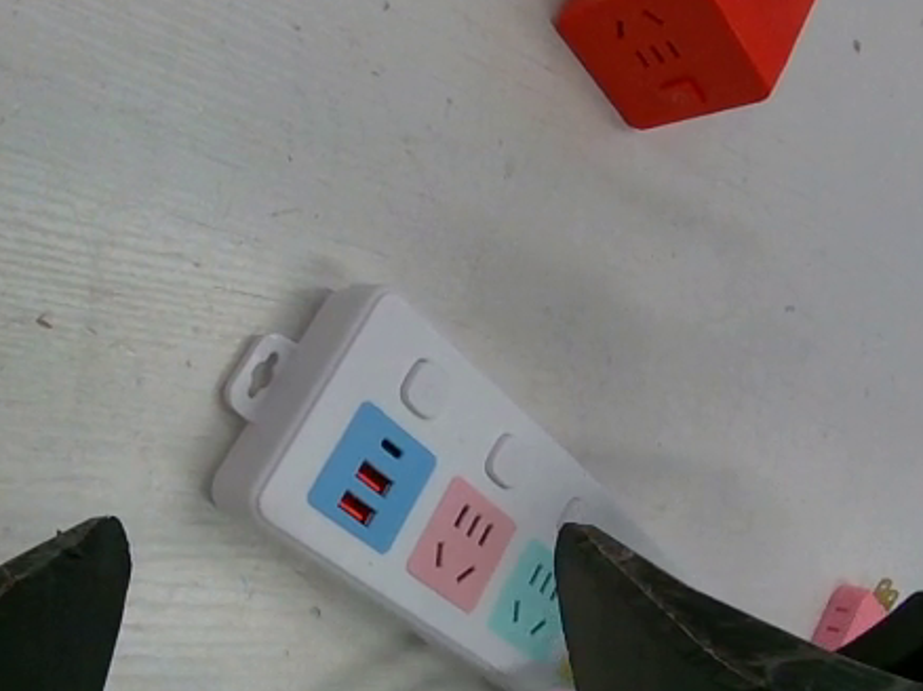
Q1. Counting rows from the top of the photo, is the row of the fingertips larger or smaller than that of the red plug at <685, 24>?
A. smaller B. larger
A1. B

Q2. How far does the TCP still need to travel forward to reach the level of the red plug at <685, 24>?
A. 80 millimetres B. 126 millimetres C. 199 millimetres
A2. C

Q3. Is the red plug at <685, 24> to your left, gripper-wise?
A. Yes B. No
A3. B

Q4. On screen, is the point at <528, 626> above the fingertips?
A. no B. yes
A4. A

